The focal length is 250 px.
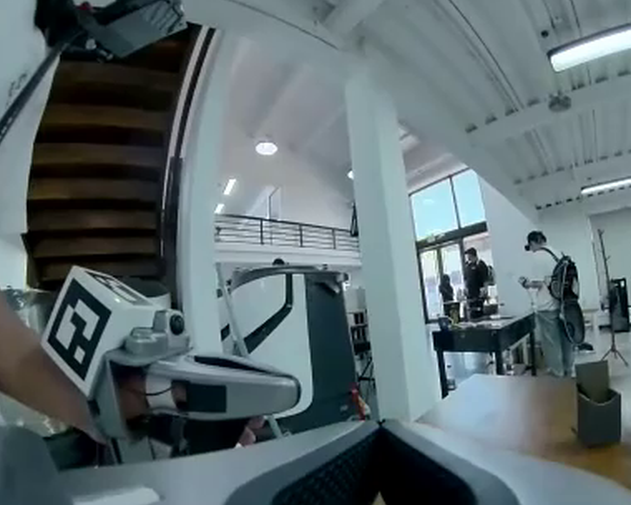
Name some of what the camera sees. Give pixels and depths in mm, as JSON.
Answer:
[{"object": "bench", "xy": [492, 333], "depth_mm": 1167}]

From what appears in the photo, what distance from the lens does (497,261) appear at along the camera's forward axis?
4.794m

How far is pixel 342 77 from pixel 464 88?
3.868 ft

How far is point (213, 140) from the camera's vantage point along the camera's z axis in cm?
112.4

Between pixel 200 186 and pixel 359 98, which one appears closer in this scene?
pixel 200 186

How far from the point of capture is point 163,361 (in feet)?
0.544

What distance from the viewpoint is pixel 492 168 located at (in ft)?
9.335

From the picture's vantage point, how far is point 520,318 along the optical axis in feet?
4.600

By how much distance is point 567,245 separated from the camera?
11.640 ft

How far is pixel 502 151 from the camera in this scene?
2707 mm

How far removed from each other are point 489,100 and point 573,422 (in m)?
2.768

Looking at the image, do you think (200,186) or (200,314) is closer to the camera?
(200,314)

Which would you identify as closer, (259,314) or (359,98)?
(259,314)

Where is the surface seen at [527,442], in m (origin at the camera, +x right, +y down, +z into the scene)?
(0.427, 0.395, 0.303)

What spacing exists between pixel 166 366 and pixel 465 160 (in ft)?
10.780

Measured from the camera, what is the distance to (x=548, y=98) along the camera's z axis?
162.7cm

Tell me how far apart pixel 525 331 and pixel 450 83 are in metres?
2.249

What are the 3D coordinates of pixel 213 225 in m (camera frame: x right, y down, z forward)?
(-0.416, -0.116, 1.046)
